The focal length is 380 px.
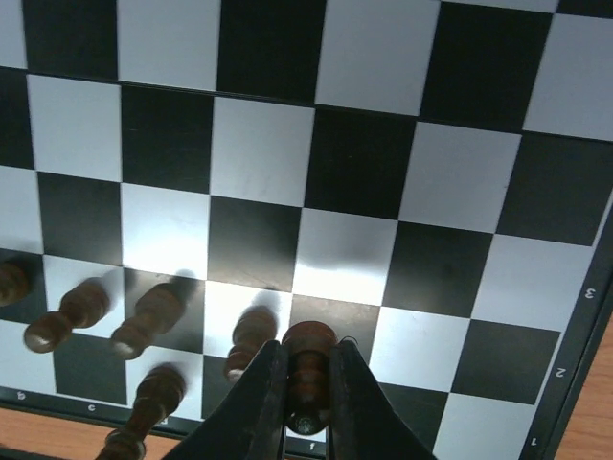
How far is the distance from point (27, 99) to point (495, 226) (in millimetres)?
160

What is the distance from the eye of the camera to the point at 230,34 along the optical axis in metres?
0.112

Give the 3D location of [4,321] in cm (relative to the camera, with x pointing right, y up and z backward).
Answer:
(-12.2, -3.7, -15.0)

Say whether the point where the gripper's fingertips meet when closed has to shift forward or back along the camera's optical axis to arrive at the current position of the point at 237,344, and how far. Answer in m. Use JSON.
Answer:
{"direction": "forward", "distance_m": 0.027}

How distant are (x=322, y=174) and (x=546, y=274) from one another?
3.22 inches

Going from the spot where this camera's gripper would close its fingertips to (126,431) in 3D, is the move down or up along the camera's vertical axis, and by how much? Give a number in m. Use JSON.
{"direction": "down", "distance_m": 0.033}

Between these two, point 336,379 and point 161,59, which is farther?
point 161,59

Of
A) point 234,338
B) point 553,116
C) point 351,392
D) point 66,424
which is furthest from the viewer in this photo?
point 66,424

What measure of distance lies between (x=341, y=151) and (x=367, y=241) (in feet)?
0.101

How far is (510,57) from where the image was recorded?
0.107 meters

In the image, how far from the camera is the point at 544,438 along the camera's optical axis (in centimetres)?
14.3

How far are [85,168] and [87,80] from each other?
0.029 metres

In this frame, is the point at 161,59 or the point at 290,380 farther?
the point at 161,59

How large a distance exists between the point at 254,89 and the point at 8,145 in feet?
0.294

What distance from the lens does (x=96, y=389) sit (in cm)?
15.5

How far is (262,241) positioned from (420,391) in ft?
0.270

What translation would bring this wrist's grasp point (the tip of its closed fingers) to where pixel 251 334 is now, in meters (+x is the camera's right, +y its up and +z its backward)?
(-0.020, -0.002, -0.031)

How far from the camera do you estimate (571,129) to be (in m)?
0.111

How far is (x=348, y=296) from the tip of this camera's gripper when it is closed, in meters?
0.041

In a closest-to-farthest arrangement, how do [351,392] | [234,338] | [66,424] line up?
[351,392]
[234,338]
[66,424]

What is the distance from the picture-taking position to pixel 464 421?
143 mm

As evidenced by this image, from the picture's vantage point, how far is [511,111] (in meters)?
0.111

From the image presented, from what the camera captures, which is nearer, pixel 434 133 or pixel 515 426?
pixel 434 133

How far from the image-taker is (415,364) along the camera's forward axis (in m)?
0.138

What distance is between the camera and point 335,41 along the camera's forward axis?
11.0 centimetres

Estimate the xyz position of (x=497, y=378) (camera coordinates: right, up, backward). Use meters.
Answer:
(0.070, -0.055, -0.137)

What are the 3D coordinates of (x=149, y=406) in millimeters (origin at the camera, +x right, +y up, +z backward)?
(-57, -64, -134)
